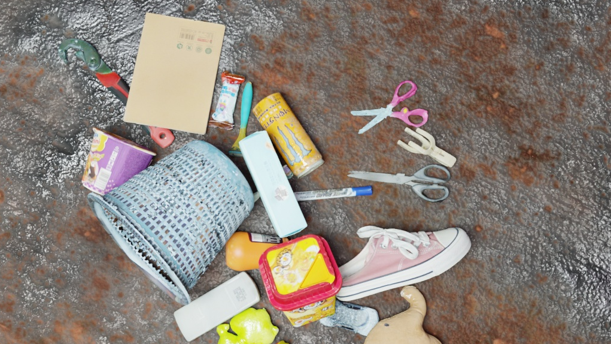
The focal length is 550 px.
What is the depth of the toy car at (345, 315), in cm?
93.0
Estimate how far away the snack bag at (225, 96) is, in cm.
97.2
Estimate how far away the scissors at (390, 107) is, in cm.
96.7
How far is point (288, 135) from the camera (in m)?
0.917
